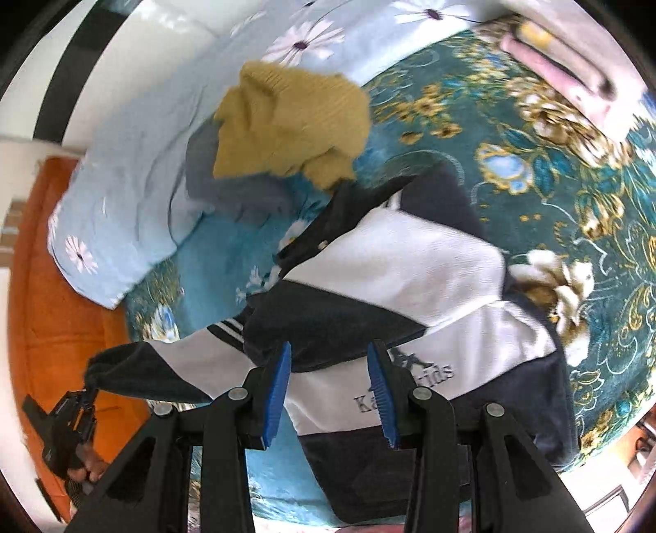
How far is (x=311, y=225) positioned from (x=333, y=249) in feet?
0.265

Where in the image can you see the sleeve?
(172,365)

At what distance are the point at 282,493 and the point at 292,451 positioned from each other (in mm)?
140

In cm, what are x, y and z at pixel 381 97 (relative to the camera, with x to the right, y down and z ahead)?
(9.0, -29.9, 32.9)

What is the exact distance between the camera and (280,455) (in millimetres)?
367

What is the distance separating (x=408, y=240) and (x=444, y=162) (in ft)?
0.435

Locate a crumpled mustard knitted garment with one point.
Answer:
(287, 122)

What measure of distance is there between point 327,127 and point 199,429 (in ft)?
1.125

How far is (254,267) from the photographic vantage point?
0.427m

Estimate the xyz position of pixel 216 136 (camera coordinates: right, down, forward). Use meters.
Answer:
(-0.197, -0.256, 0.369)

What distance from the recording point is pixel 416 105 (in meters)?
0.301

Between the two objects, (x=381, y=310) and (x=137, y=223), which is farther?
(x=137, y=223)

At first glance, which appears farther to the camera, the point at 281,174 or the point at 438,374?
the point at 281,174

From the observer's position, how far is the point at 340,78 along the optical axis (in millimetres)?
267

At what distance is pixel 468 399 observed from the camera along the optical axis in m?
0.235

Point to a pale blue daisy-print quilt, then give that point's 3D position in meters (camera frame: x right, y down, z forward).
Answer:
[135, 171], at (-0.554, -0.311, 0.526)

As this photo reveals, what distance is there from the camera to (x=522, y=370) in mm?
208

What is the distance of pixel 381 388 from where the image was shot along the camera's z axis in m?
0.090

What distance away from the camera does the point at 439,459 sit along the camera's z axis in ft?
0.158

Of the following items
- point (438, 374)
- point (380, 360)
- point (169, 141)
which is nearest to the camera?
point (380, 360)
